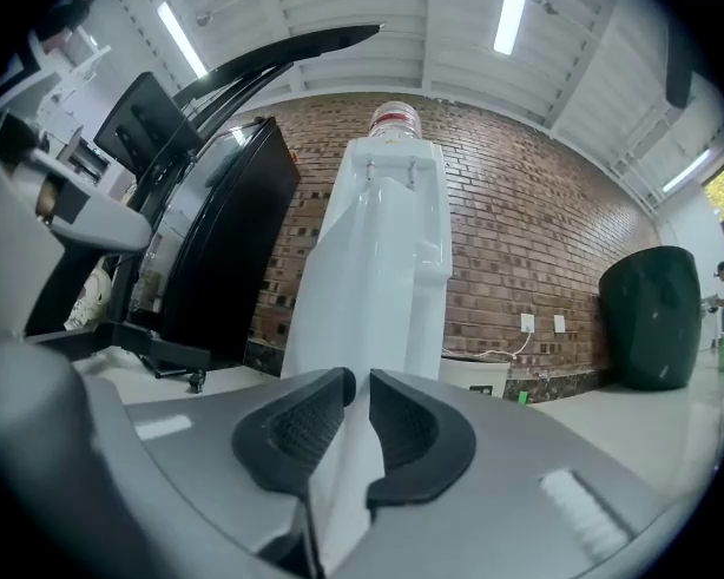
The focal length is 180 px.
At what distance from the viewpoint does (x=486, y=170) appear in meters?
0.87

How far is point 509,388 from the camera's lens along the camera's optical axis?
23.89 inches

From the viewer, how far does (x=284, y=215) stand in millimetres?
826

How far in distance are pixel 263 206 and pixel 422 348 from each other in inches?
30.71

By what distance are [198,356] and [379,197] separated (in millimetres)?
546

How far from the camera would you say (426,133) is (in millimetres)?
969

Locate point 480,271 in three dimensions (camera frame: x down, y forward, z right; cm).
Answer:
(-8.0, 73.7, 54.7)

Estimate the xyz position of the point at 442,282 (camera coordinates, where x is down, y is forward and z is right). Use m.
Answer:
(-0.014, 0.350, 0.167)

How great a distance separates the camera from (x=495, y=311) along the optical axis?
0.69 m

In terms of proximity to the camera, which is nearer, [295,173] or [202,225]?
[202,225]

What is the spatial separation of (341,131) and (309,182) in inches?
21.45

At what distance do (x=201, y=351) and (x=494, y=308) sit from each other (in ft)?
3.52

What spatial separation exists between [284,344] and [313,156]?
1129 millimetres

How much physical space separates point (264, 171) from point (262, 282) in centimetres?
49.1

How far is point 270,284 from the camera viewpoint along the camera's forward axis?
779mm

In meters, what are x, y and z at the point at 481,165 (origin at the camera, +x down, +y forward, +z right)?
(-0.790, 0.882, 0.773)

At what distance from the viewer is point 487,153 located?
2.982ft

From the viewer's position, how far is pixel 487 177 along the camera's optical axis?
0.86 meters

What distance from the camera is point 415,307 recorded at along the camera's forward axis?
36.0 centimetres

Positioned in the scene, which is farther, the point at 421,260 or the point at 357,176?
the point at 357,176

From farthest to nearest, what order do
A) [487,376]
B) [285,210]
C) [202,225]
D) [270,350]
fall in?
[285,210], [270,350], [202,225], [487,376]

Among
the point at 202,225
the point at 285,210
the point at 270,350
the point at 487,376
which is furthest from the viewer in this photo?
the point at 285,210
